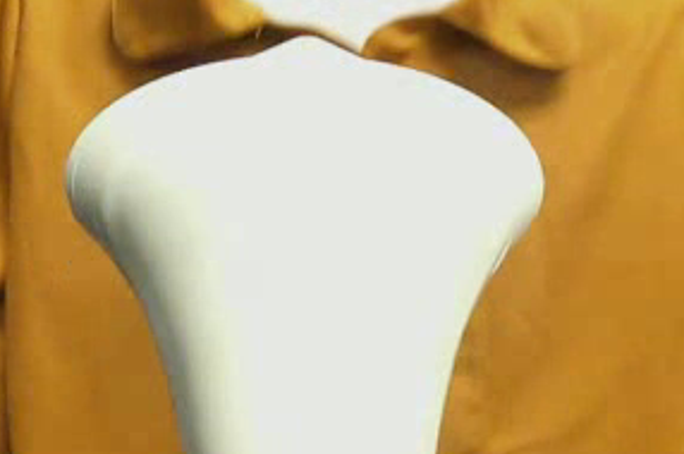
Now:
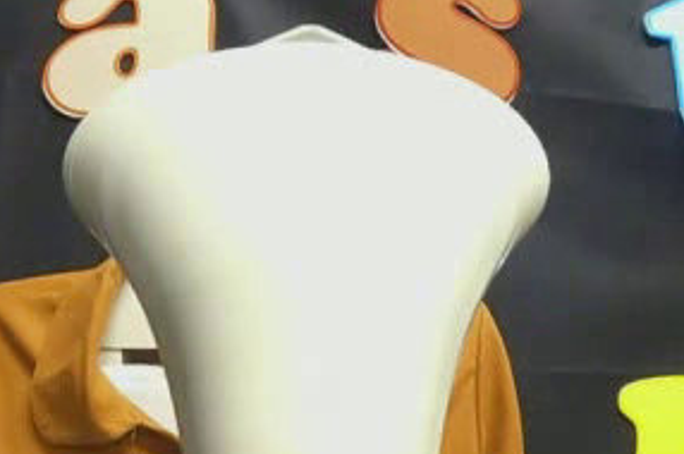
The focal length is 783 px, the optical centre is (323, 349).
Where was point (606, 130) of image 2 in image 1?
out of view
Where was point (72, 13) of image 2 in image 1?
out of view
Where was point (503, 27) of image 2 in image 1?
out of view
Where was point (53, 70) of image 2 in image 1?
out of view
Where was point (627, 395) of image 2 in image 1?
out of view
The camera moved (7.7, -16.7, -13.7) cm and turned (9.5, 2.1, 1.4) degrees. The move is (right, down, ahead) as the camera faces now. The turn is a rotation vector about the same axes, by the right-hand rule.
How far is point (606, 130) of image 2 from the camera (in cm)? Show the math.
Match in image 1: out of view, so can't triangulate
Estimated depth ≈ 93.5 cm
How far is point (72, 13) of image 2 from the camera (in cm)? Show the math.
Match in image 1: out of view, so can't triangulate
Estimated depth ≈ 89.6 cm
